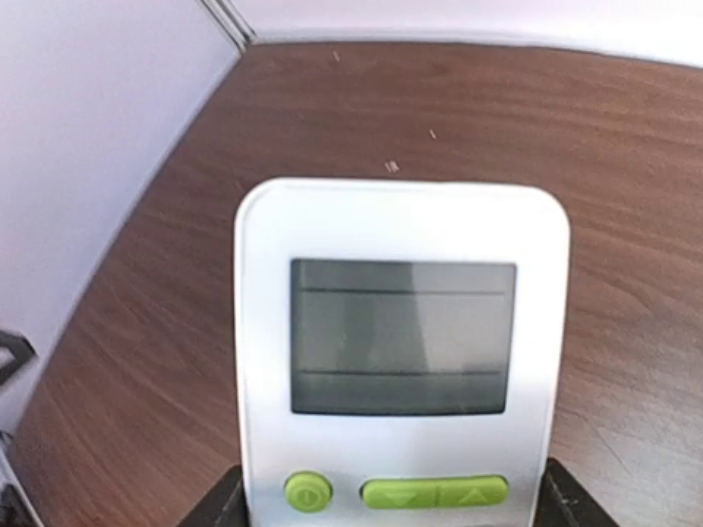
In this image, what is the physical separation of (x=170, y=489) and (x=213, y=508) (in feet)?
1.283

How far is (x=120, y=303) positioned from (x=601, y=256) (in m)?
0.506

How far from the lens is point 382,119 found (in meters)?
0.486

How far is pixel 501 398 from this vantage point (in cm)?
7.8

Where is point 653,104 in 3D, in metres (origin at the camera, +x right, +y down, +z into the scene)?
(0.258, -0.133, 0.354)

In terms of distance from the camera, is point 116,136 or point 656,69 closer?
point 656,69

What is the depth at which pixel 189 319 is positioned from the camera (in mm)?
481

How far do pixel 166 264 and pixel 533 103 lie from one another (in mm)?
421

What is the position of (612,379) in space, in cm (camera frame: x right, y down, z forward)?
(16.8, 7.9, 28.7)

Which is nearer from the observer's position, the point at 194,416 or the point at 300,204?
the point at 300,204

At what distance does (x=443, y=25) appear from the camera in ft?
1.693

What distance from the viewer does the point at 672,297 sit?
11.35 inches

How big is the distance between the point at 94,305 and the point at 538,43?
0.596 m

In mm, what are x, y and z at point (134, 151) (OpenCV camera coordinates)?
(-314, -155, 656)

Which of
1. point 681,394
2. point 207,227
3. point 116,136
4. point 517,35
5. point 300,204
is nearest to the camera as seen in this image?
point 300,204

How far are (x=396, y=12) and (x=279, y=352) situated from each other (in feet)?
1.847

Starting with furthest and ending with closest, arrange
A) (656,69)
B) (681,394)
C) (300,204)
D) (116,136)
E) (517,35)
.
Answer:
1. (116,136)
2. (517,35)
3. (656,69)
4. (681,394)
5. (300,204)

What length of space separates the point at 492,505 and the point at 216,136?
23.67 inches

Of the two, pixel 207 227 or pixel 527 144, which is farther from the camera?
pixel 207 227

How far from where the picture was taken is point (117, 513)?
41.4 centimetres

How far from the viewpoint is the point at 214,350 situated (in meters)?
0.449

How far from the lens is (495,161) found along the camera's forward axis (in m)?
0.402

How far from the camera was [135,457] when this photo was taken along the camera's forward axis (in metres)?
0.435
